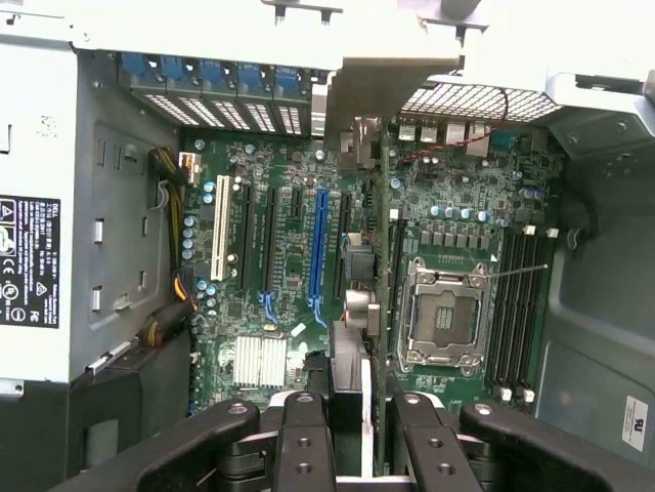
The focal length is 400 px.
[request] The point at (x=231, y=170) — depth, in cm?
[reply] 33.8 cm, roughly.
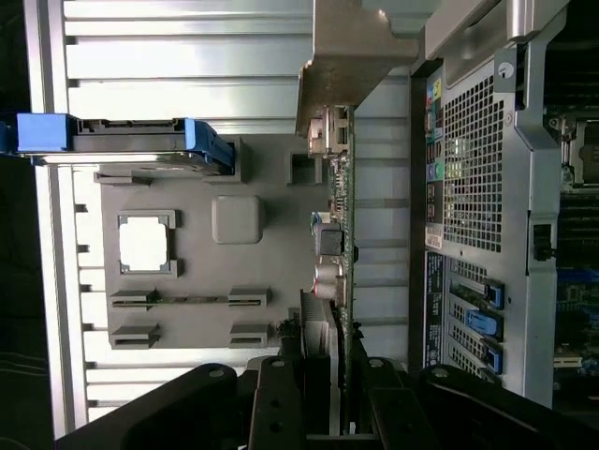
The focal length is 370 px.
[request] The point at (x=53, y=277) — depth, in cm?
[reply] 36.5 cm, roughly.
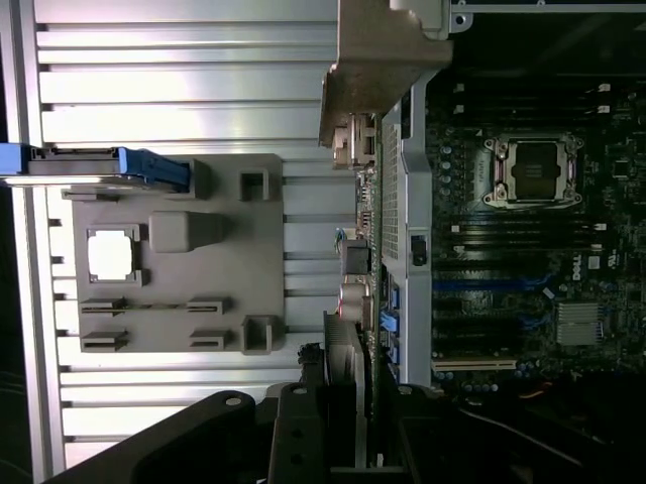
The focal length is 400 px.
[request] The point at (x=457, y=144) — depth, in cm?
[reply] 39.9 cm, roughly.
